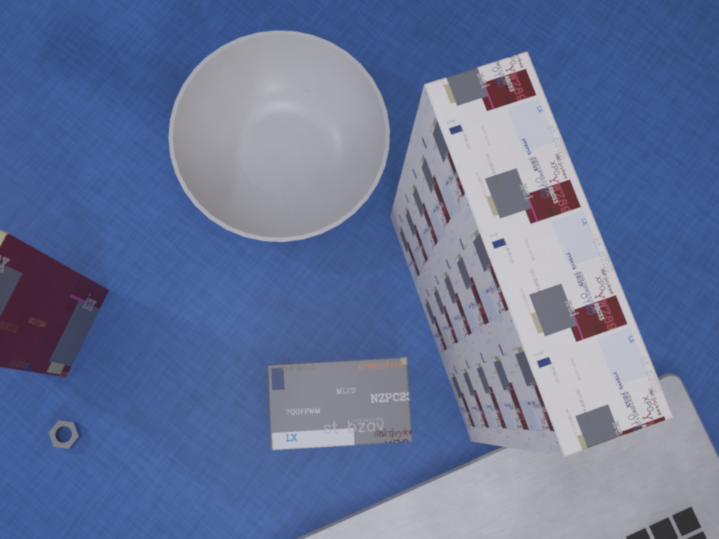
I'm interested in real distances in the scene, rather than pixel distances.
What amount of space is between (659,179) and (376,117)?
0.234 meters

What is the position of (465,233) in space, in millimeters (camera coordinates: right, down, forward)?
(53, -18, 427)

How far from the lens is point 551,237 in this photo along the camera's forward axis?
396 mm

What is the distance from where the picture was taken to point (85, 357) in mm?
650

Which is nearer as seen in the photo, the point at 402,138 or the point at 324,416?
the point at 324,416

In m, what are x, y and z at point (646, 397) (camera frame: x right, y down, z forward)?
(0.129, 0.057, 0.384)

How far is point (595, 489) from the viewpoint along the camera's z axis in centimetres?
63.1

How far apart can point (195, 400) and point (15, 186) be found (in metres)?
0.221

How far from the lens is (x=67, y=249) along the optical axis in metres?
0.664

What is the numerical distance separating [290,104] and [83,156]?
0.555 ft

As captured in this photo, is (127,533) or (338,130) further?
(338,130)

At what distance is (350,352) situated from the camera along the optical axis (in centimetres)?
65.6

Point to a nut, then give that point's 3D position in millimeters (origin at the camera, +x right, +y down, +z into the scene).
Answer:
(56, 434), at (-224, 122, 633)

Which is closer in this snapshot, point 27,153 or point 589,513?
point 589,513

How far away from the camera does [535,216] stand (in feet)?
1.304

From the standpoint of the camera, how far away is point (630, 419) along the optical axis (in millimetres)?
382

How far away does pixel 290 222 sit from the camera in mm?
652

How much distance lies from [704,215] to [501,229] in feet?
1.163
